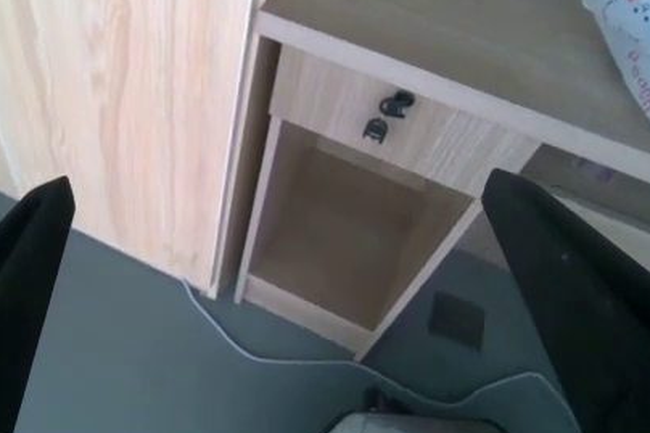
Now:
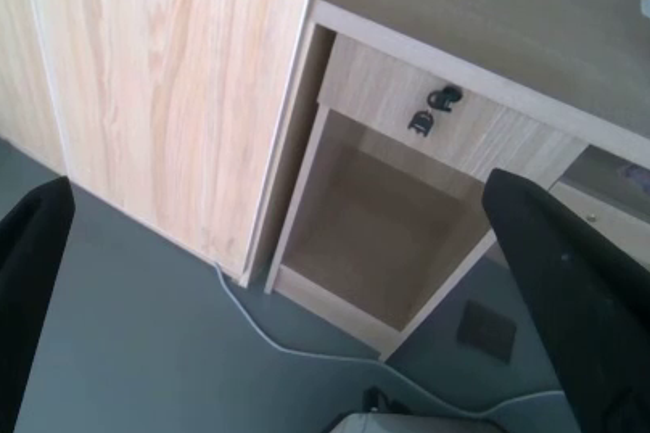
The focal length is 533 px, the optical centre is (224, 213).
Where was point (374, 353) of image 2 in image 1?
[348, 354]
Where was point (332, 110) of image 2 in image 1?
[284, 121]
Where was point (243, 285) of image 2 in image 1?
[212, 298]
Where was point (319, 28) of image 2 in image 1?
[263, 39]
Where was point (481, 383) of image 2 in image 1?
[456, 373]
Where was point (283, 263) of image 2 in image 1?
[251, 272]
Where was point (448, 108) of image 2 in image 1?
[401, 114]
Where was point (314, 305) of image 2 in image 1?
[285, 311]
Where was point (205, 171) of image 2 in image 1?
[161, 188]
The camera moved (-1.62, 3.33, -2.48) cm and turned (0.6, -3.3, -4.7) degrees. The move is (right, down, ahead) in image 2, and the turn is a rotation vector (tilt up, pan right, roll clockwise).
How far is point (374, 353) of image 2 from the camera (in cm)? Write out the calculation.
In image 1: (348, 354)
Lens distortion: small
Without the rotation = (348, 354) rotated by (-0.6, 3.3, 4.7) degrees = (369, 373)
Disparity in y = 373 - 353 = 20 px
Pixels from centre = 373 - 213 = 160 px
Depth = (focal length * move down - pixels from centre * move ahead) / disparity = (533 * 3.33 - 160 * (-2.48)) / 20 = (1774.89 - (-396.8)) / 20 = 2171.69 / 20 = 108.6 cm
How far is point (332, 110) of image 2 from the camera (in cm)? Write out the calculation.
In image 1: (284, 121)
Lens distortion: small
Without the rotation = (284, 121) rotated by (-0.6, 3.3, 4.7) degrees = (322, 132)
Disparity in y = 132 - 110 = 22 px
Pixels from centre = 132 - 213 = -81 px
Depth = (focal length * move down - pixels from centre * move ahead) / disparity = (533 * 3.33 - (-81) * (-2.48)) / 22 = (1774.89 - 200.88) / 22 = 1574.01 / 22 = 71.5 cm
